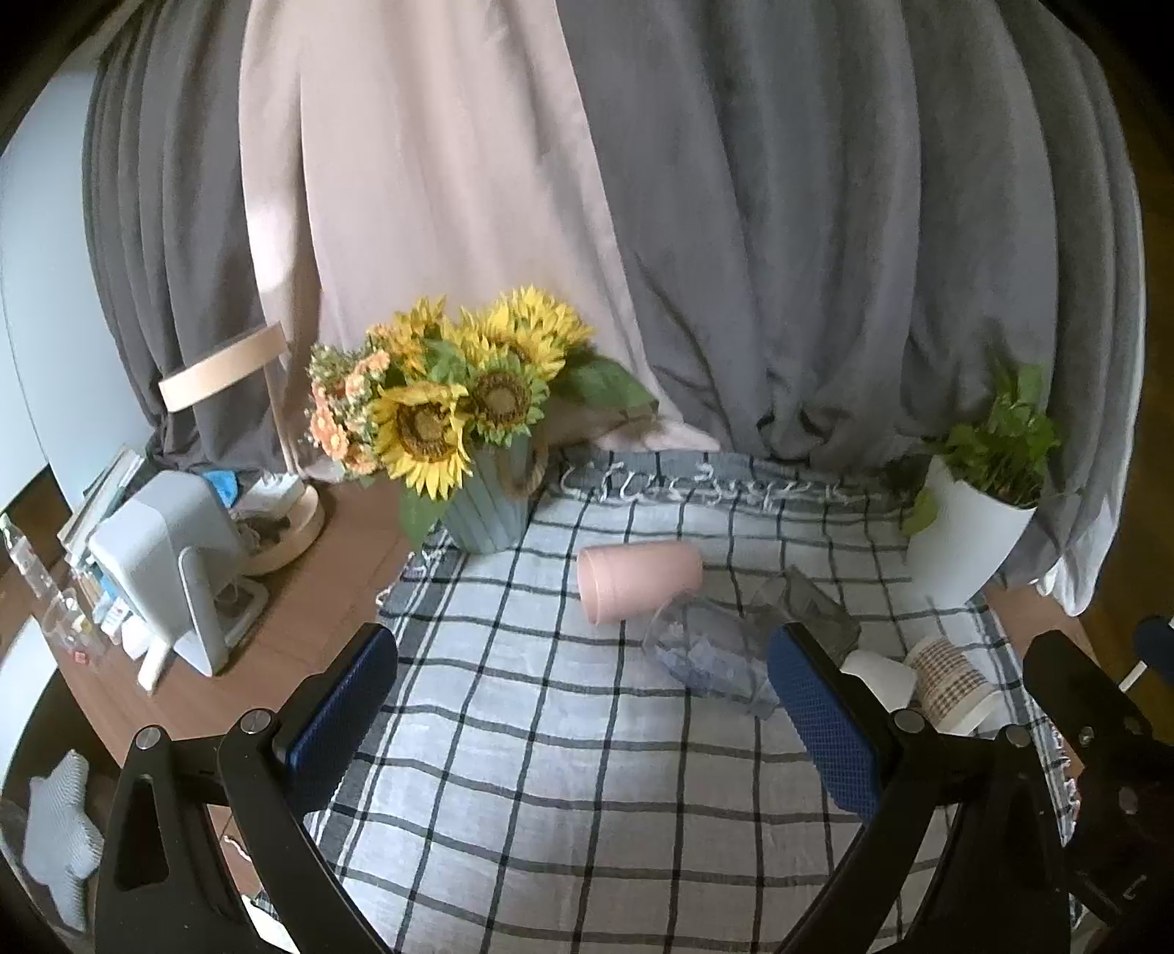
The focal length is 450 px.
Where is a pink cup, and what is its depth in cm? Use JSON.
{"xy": [625, 581], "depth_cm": 38.3}
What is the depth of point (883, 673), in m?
0.275
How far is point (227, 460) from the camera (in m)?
0.654
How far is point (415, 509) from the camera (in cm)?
36.7
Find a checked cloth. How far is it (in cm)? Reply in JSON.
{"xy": [536, 793], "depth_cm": 28.4}
